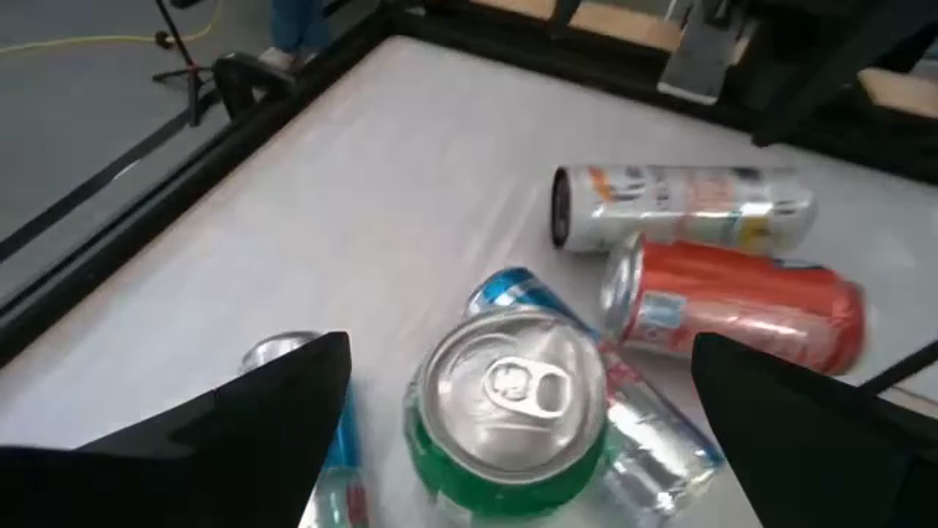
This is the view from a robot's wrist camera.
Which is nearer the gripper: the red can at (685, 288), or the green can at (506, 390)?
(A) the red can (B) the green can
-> (B) the green can
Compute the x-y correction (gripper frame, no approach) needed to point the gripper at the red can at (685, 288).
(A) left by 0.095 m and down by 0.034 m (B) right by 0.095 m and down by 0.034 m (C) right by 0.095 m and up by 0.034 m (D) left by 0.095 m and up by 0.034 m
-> (B) right by 0.095 m and down by 0.034 m
